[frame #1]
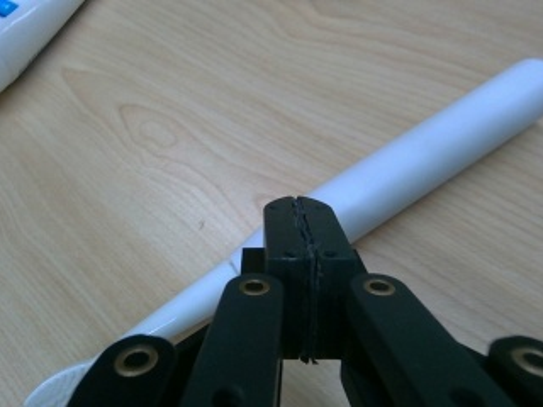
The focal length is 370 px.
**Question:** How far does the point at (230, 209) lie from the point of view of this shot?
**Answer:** 159 millimetres

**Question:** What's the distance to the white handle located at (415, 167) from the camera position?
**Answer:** 142 millimetres

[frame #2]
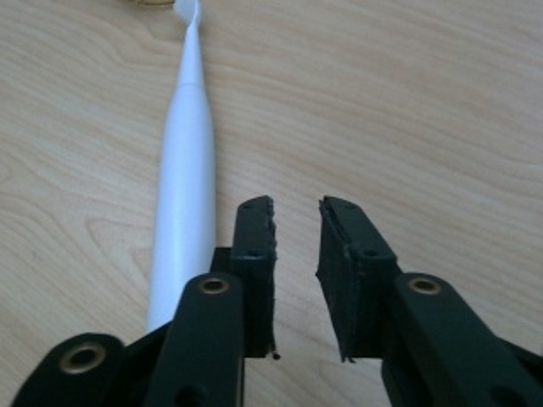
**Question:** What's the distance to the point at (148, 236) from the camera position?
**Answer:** 162 millimetres

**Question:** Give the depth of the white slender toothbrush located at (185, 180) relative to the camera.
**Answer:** 156 millimetres

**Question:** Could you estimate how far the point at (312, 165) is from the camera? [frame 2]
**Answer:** 178 millimetres

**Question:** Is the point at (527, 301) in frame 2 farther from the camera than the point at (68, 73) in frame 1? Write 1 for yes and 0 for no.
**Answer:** 0

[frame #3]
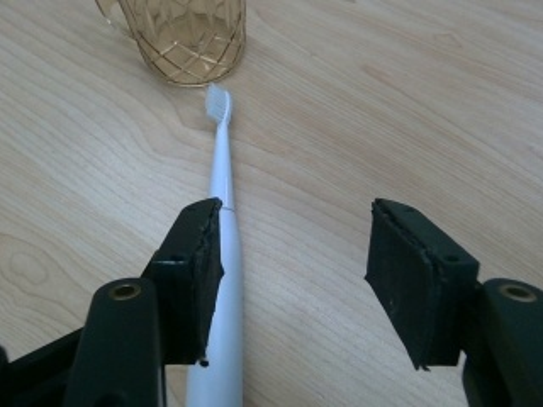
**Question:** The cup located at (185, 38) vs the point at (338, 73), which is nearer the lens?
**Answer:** The cup located at (185, 38)

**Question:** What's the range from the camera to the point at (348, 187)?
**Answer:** 217 millimetres

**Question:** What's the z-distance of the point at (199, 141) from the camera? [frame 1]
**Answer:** 180 millimetres

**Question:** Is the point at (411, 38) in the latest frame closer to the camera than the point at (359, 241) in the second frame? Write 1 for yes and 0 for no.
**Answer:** 0

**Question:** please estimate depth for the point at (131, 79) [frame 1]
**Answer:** 208 millimetres

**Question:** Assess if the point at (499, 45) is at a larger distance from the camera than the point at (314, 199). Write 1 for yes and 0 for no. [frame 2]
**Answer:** 1

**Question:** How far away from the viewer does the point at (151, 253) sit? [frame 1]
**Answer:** 153 millimetres

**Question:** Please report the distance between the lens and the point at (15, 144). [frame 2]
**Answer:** 190 millimetres

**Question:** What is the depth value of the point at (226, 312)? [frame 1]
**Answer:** 65 millimetres

